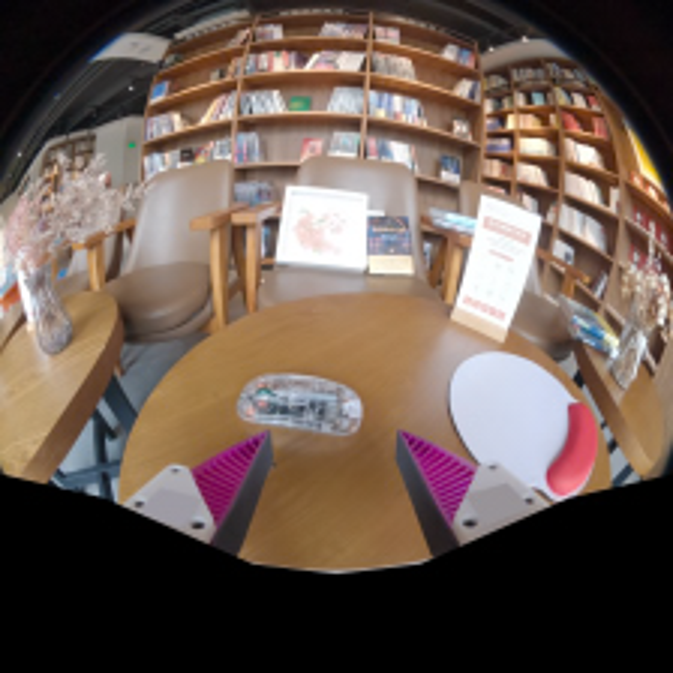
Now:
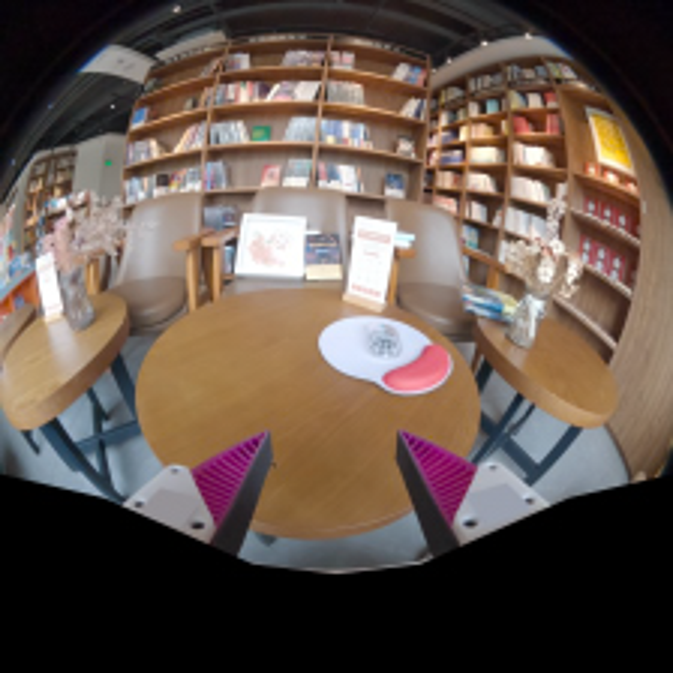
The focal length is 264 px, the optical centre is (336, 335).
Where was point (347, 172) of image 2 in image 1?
[399, 150]
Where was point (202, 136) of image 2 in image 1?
[232, 106]
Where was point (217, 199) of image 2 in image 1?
[251, 174]
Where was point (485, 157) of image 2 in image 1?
[535, 149]
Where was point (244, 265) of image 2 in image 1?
[288, 251]
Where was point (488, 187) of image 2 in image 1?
[540, 180]
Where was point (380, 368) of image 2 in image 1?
[537, 457]
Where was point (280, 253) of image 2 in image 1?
[335, 238]
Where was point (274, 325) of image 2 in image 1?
[366, 372]
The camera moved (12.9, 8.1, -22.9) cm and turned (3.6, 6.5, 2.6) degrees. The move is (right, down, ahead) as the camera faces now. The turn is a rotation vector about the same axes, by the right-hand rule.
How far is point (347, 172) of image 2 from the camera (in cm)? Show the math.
In image 1: (399, 150)
Lens distortion: too large to triangulate
Depth by eye: about 178.1 cm
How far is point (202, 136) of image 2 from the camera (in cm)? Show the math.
In image 1: (232, 106)
Lens distortion: too large to triangulate
Depth by eye: about 140.0 cm
